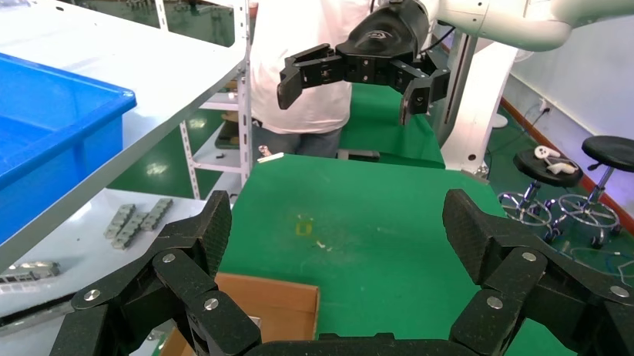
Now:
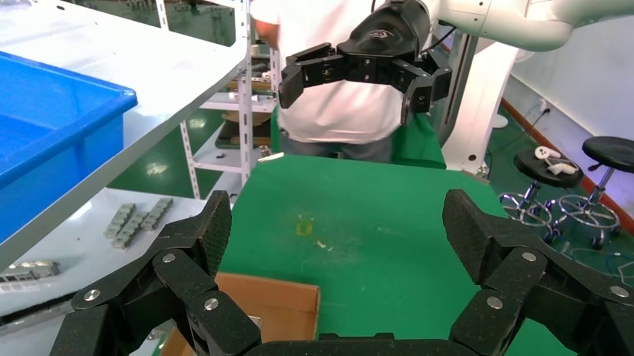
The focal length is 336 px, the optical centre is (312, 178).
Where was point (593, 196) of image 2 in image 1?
[593, 195]
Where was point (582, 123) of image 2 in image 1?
[581, 123]
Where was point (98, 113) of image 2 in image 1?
[97, 114]
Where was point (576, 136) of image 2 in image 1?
[576, 135]
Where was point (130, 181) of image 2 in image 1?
[130, 181]
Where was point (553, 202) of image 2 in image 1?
[553, 201]
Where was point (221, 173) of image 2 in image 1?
[221, 173]
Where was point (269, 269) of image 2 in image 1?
[268, 269]
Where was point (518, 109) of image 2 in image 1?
[518, 109]
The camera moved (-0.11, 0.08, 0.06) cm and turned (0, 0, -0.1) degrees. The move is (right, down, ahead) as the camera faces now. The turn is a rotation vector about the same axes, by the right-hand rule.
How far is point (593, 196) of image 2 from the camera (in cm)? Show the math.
In image 1: (593, 195)
Lens distortion: small
With the camera's turn undone = (593, 195) rotated by (0, 0, 0.1) degrees = (593, 195)
Parallax in y = 195 - 196 = -1 px, too small to triangulate
Estimated depth ≈ 193.9 cm
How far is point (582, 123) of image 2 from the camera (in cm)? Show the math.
In image 1: (581, 123)
Lens distortion: small
With the camera's turn undone = (581, 123) rotated by (0, 0, 0.1) degrees = (581, 123)
Parallax in x = 581 - 582 = -1 px, too small to triangulate
Estimated depth ≈ 243.2 cm
